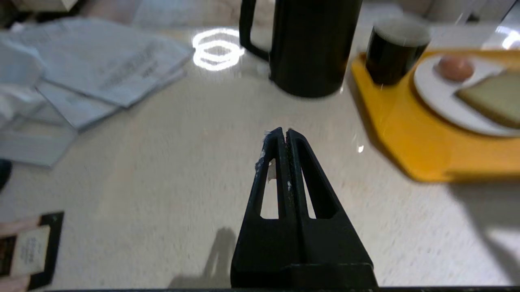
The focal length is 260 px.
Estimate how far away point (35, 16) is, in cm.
223.3
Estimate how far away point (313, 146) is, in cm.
39.6
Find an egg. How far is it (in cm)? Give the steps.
Position in the image: (456, 69)
Edge pixels: (452, 81), (457, 56)
Size in pixels = √((457 - 452)² + (81 - 56)²) = 25 px
Actual size ≈ 4.4 cm
Distance = focal length · actual size / size in pixels = 260 · 4.4 / 25 = 45.8 cm
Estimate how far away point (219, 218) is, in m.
0.328
